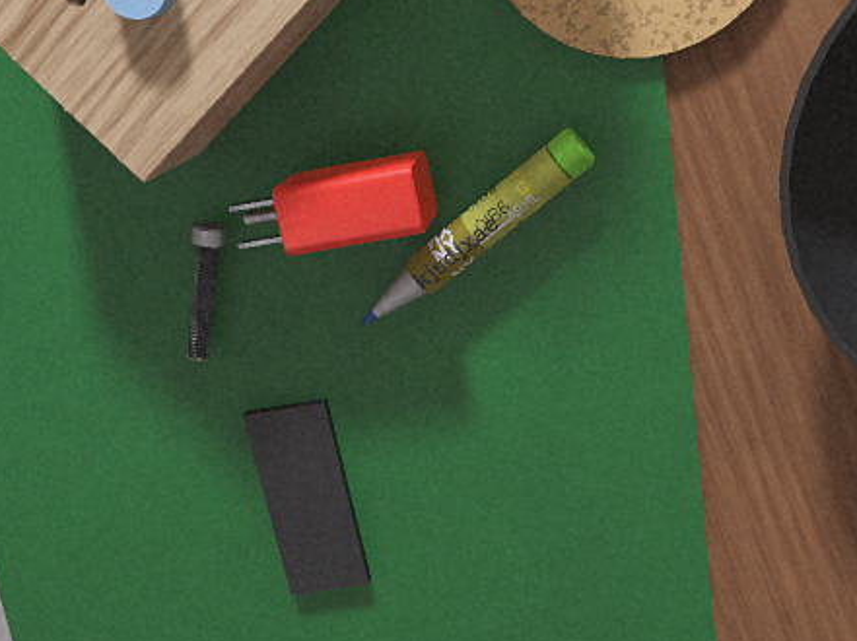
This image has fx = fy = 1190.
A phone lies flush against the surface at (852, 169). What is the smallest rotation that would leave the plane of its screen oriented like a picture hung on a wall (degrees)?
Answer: 52
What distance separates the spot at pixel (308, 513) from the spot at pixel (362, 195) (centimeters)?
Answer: 13.4
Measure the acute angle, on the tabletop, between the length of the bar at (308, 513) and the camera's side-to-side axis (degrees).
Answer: 78
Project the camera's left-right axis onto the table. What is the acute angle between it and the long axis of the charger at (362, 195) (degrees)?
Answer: 12
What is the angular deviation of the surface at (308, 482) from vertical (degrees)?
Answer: 90
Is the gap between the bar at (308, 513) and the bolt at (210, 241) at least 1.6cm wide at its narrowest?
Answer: yes
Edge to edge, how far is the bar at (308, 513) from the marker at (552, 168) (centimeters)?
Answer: 3.4
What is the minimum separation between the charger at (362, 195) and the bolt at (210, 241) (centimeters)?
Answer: 0.9
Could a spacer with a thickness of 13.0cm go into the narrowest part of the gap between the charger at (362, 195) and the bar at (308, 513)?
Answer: no
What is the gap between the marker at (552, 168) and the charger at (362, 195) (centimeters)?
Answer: 0.5
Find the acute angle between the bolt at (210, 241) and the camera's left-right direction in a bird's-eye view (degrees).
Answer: 82
